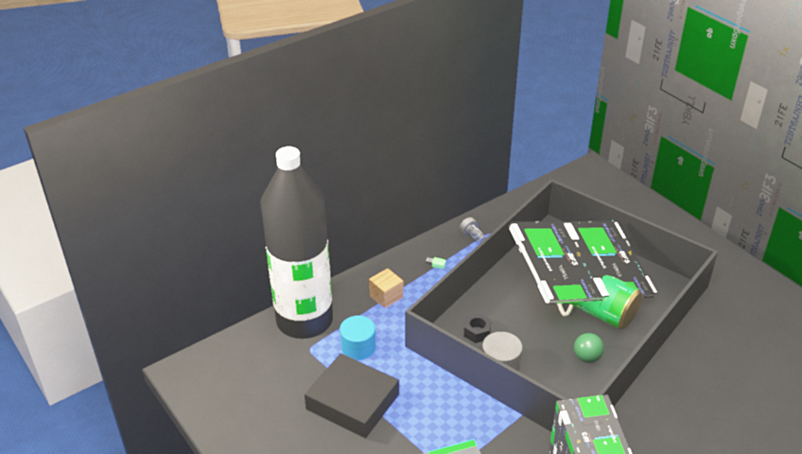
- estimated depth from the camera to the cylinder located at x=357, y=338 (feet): 4
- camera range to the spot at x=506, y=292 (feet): 5
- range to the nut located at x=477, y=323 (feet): 5
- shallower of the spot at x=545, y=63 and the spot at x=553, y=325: spot at x=553, y=325
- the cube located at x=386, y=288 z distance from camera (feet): 5
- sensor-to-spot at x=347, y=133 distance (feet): 6
